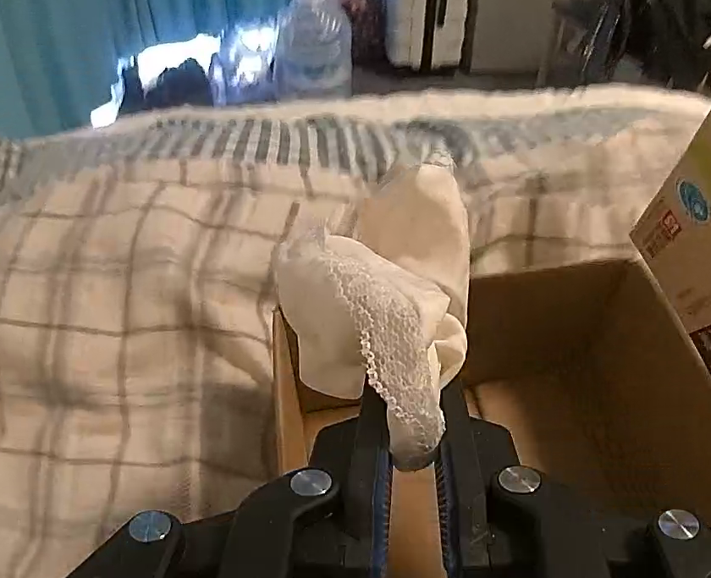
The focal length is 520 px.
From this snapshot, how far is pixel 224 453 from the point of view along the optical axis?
28.8cm

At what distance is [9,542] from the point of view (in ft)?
0.737

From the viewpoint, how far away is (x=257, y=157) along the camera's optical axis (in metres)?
0.414

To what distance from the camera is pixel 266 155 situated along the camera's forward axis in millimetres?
419

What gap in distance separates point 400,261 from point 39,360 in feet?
0.916

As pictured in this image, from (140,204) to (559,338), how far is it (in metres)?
0.312

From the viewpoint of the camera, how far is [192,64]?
192.1 cm

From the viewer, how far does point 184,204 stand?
1.191ft

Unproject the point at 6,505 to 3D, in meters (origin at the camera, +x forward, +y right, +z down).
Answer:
(0.247, -0.219, 0.137)

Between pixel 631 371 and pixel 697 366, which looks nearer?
pixel 697 366

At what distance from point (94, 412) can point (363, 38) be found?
1.882m

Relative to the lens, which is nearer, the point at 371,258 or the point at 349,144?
the point at 371,258

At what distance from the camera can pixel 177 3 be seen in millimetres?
1870

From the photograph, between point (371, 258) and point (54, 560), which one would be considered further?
point (54, 560)

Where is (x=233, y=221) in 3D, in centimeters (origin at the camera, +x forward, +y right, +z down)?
(37.0, -9.0, -4.8)

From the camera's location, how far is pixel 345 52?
1622 mm

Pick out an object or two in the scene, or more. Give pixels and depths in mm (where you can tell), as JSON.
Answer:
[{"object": "open cardboard box", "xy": [674, 389], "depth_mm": 250}, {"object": "water bottle", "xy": [313, 43]}, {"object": "checked bedspread", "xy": [88, 313], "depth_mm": 311}]

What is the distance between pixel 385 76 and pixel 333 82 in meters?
0.317
